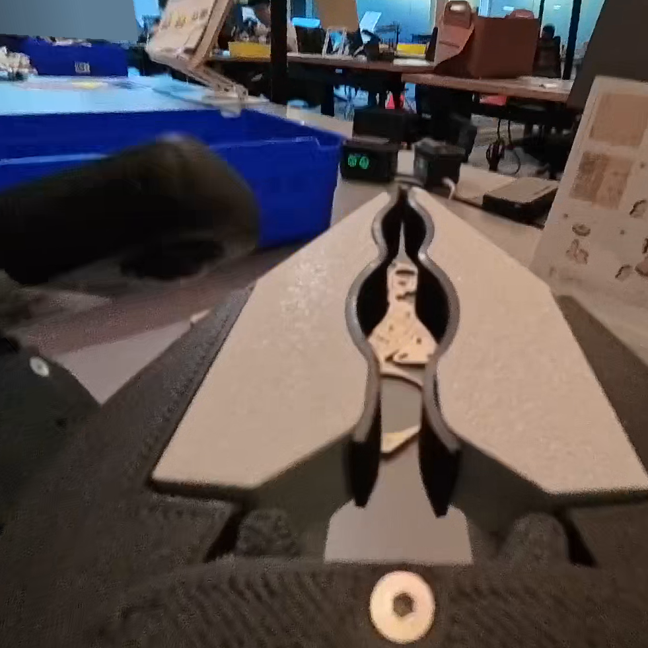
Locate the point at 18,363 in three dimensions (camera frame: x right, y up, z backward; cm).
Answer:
(-8.5, -0.8, -17.2)

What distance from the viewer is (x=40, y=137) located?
1.741 feet

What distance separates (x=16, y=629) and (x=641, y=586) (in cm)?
6.2

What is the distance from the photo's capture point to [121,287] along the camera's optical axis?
0.496 feet

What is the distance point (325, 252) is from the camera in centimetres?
10.6

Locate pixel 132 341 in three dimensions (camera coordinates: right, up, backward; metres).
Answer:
(-0.116, -0.004, -0.364)

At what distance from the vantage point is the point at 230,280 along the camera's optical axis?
0.440 metres

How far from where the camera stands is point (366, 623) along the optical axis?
54 millimetres

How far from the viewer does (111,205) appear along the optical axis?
0.126m

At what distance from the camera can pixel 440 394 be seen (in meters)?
0.077

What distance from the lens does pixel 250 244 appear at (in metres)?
0.147

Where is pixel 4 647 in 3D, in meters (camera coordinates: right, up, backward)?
(-0.029, -0.029, -0.061)

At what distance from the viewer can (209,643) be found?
2.16 inches
